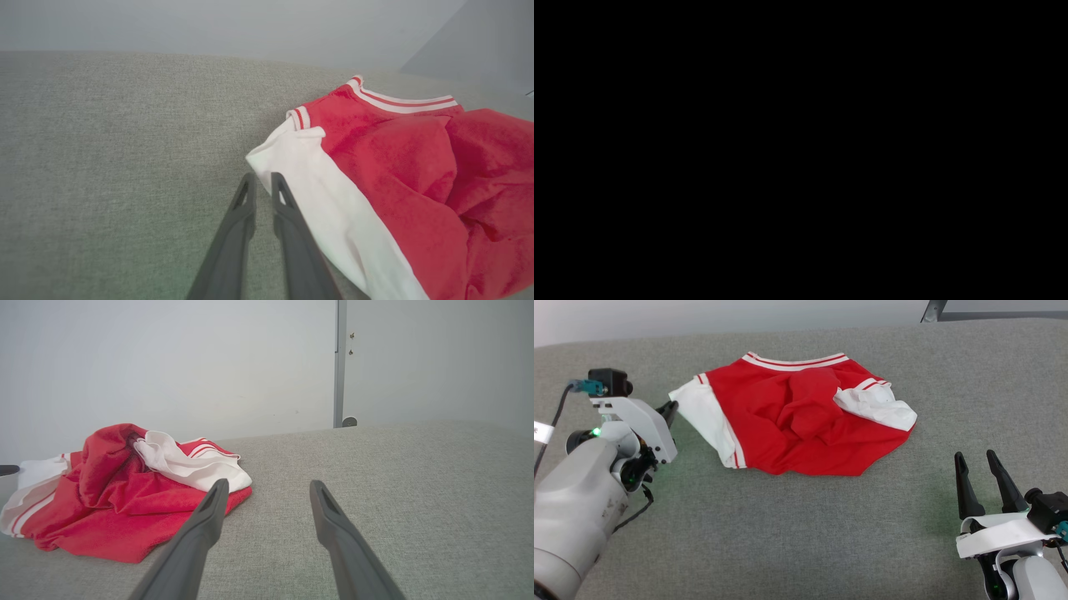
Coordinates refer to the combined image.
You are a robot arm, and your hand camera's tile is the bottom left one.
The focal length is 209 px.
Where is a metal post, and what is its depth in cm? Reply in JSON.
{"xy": [339, 362], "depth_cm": 54.8}
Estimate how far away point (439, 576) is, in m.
0.141
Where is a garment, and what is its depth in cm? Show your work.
Pixel: (117, 508)
Edge pixels: (117, 561), (137, 426)
Size in pixels = √((137 − 117)² + (561 − 426)²) = 136 px
Actual size ≈ 14.1 cm
Distance = focal length × actual size / size in pixels = 209 × 14.1 / 136 = 21.7 cm
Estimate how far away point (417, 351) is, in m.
0.553
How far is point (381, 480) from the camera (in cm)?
23.1
